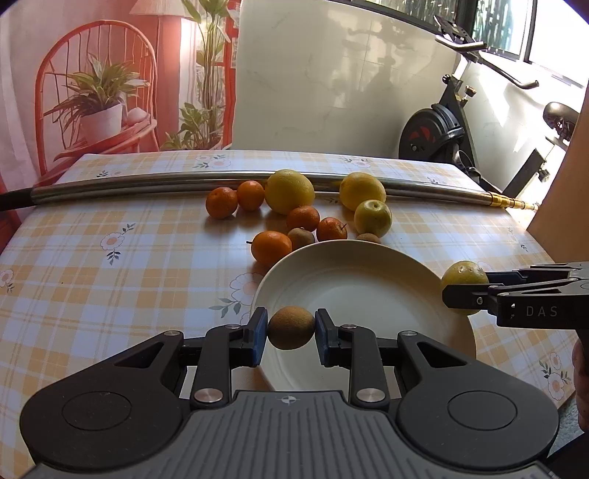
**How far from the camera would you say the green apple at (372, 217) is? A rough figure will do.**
I'd estimate 30 centimetres.

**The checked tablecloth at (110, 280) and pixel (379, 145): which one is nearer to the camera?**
The checked tablecloth at (110, 280), it seems.

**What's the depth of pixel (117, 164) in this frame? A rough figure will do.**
Roughly 42 centimetres from the viewpoint.

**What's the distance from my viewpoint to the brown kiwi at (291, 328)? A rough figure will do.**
That's 14 centimetres.

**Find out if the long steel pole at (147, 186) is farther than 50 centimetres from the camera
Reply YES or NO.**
NO

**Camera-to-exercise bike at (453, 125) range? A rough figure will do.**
Somewhere near 99 centimetres.

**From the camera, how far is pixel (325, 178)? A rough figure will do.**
About 38 centimetres.

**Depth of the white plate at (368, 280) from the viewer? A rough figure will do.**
27 centimetres.

